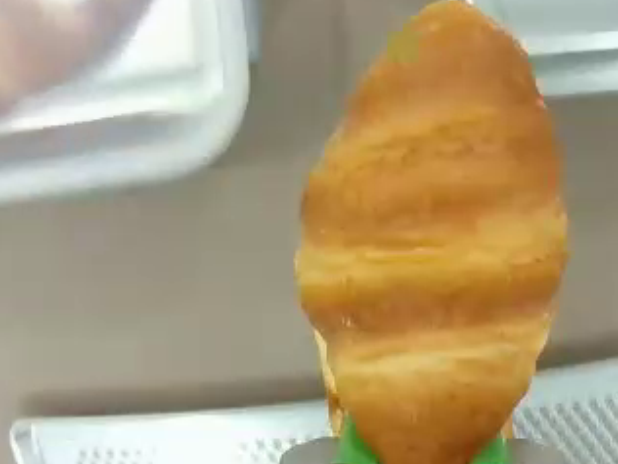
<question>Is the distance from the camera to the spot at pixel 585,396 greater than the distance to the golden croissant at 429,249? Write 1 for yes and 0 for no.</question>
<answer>1</answer>
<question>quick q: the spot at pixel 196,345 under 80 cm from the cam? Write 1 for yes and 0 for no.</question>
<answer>1</answer>
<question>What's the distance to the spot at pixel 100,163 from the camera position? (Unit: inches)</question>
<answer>approximately 9.4 in</answer>
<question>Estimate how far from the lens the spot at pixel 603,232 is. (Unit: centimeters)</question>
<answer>approximately 29.5 cm</answer>
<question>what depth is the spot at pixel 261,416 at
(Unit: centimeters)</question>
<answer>approximately 33.2 cm</answer>
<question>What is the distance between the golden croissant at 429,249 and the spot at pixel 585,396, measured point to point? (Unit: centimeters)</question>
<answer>approximately 24.8 cm</answer>
